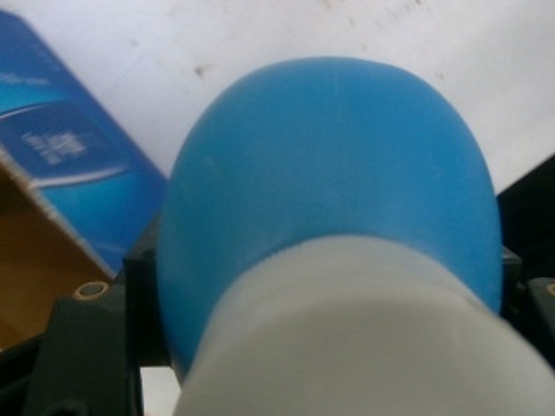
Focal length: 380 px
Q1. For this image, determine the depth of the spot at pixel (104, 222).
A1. 0.212 m

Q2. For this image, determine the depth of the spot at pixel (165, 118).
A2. 0.325 m

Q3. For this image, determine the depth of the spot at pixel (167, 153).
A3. 0.333 m

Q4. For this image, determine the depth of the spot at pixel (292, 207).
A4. 0.077 m

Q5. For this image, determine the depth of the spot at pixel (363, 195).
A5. 0.077 m

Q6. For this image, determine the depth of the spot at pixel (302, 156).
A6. 0.080 m

